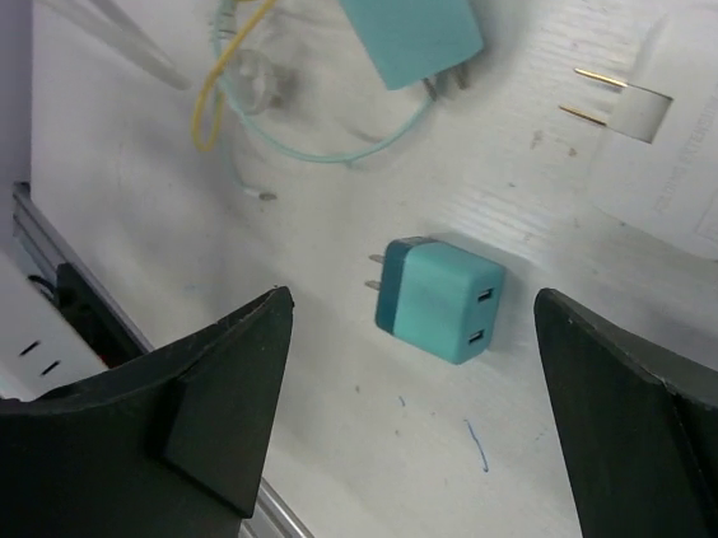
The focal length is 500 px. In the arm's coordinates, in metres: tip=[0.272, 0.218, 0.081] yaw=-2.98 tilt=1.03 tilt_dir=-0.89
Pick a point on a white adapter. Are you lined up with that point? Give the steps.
White adapter: pixel (713, 144)
Going straight down, the gripper lands at: (519, 281)
Offset right in the picture ≈ 0.070 m
Offset up in the picture ≈ 0.045 m
Picture right, in the arm's axes = (cos(yaw), sin(yaw)) = (cos(-2.98), sin(-2.98)) = (-0.987, -0.161)
Picture up, in the arm's axes = (-sin(yaw), cos(yaw)) = (0.161, -0.987)
Move = offset right · picture right + offset up · picture up = 0.070 · (-0.987, -0.161) + 0.045 · (0.161, -0.987) = (-0.062, -0.056) m
New position = tip + move = (0.272, 0.218) + (-0.062, -0.056) = (0.210, 0.162) m
Length of the move = √((-0.062)² + (-0.056)²) = 0.084 m
Lined up (within 0.02 m)? 0.084 ≥ 0.02, so no
